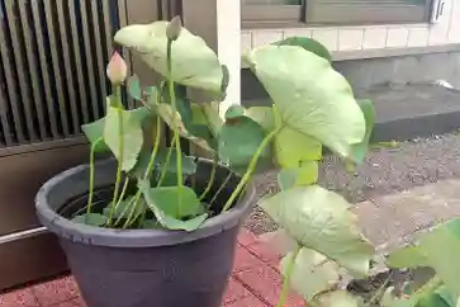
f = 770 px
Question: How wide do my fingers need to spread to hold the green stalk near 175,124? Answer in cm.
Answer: 0.7 cm

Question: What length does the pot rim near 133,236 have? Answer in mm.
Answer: Around 409 mm, longest side.

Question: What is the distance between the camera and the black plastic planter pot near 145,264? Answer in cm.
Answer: Maybe 155.3 cm.

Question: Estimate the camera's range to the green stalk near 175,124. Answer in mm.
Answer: 1509 mm from the camera.

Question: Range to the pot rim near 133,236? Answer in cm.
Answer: Estimated at 150.2 cm.

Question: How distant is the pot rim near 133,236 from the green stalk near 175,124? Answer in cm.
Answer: The distance is about 23.4 cm.

